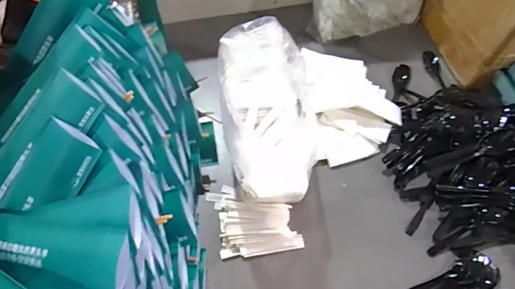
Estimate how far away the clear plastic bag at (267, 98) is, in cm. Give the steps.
Edges: (248, 21), (285, 203)
Real span ≈ 29.0 cm
Apparent span = √((285 − 248)² + (203 − 21)²) = 186 px
Focal length ≈ 380 px
Depth = focal length × real span / apparent span = 380 × 29.0 / 186 = 59.2 cm
